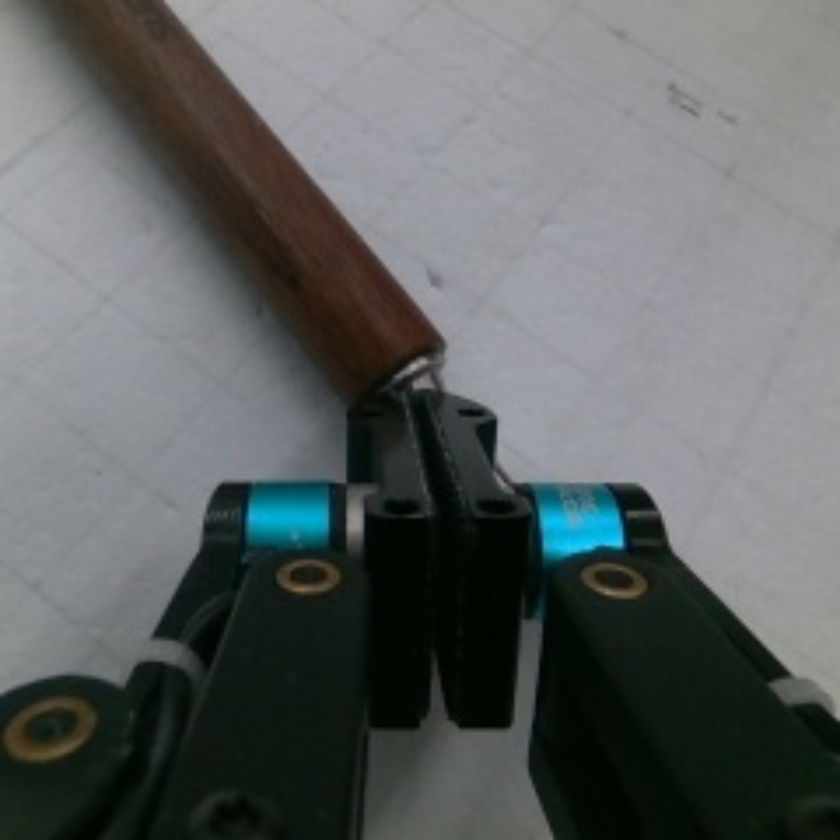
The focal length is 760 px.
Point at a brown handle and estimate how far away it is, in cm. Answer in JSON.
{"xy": [341, 306], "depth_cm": 9.5}
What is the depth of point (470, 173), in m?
0.14
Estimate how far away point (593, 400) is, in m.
0.12
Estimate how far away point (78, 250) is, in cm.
12.4
